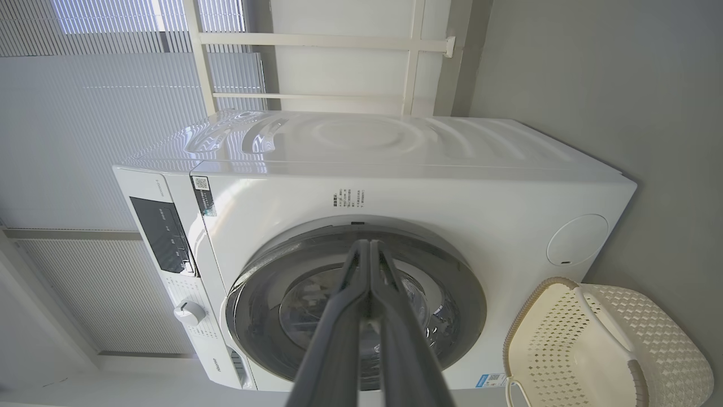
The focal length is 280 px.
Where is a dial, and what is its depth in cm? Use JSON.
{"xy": [190, 312], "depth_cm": 51.1}
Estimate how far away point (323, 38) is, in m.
0.997
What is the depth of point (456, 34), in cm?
98.3
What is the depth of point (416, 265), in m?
0.414
